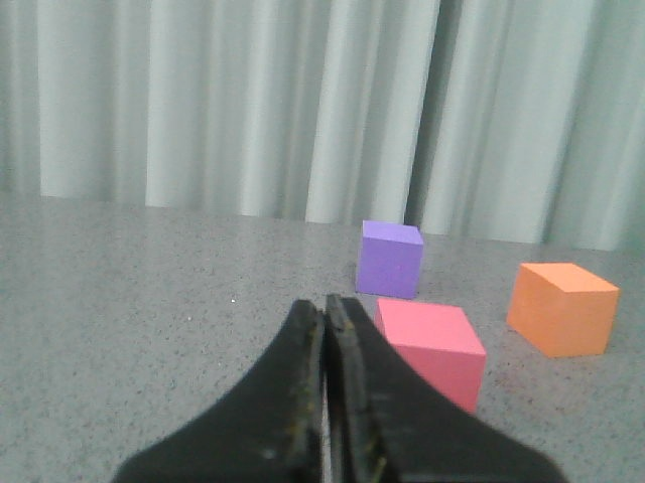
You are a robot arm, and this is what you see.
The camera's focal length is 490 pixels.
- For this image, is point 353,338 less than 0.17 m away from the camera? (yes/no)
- Yes
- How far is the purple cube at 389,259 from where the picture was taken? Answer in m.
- The purple cube at 389,259 sits about 0.493 m away.
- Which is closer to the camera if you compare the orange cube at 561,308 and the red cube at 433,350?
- The red cube sits closer.
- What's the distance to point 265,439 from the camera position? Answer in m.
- Its depth is about 0.059 m.
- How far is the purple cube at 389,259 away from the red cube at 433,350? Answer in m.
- Looks like 0.202 m.
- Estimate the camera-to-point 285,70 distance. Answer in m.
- I'd say 0.683 m.
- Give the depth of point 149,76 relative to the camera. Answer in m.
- That's 0.663 m.
